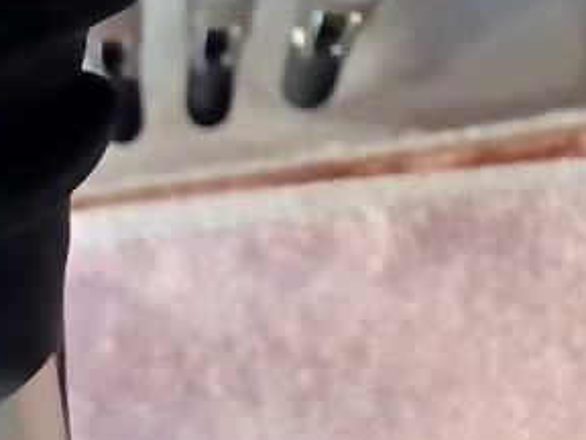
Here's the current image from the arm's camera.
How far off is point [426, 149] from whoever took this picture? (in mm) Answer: Roughly 224 millimeters from the viewpoint.
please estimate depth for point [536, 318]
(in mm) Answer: Roughly 243 millimeters from the viewpoint.
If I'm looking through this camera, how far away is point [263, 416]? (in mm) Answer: 247 millimeters, roughly.
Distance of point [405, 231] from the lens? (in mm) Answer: Around 227 millimeters.
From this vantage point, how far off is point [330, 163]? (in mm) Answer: Close to 219 millimeters.
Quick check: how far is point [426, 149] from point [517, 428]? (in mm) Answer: Estimated: 110 millimeters.
